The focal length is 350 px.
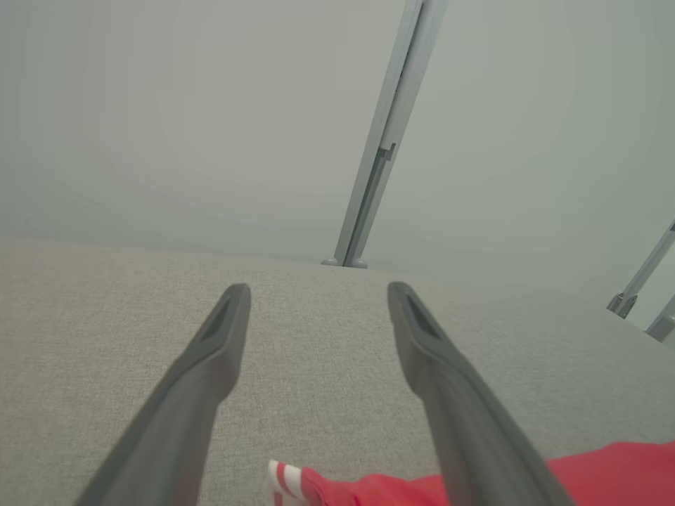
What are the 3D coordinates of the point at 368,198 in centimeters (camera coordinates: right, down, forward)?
(6.4, -11.5, 73.2)

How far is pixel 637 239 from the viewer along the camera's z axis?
1.016 metres

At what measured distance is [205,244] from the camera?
0.659m

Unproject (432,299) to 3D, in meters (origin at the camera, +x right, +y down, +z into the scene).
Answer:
(0.111, 0.055, 0.413)

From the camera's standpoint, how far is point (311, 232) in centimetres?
72.3

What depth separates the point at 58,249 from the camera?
0.321m

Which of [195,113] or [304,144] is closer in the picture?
[195,113]

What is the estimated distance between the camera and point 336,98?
23.88 inches

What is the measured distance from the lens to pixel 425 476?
200mm

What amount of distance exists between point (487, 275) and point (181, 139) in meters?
0.784

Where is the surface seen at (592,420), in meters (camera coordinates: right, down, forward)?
(0.206, 0.136, 0.283)

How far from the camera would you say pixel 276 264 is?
0.401 meters

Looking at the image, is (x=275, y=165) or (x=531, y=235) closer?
(x=275, y=165)

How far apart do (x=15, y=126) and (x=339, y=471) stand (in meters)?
0.645

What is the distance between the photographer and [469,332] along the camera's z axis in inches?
14.07

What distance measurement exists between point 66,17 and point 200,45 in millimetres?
181

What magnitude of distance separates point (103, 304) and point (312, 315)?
0.169m

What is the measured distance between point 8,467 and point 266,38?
1.921 ft

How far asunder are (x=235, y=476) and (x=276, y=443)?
0.028 metres

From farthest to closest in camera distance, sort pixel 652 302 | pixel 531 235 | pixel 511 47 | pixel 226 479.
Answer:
1. pixel 652 302
2. pixel 531 235
3. pixel 511 47
4. pixel 226 479

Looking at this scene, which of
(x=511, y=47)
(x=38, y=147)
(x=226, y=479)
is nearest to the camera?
(x=226, y=479)

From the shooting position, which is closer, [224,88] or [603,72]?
[224,88]

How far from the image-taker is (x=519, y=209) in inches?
33.42
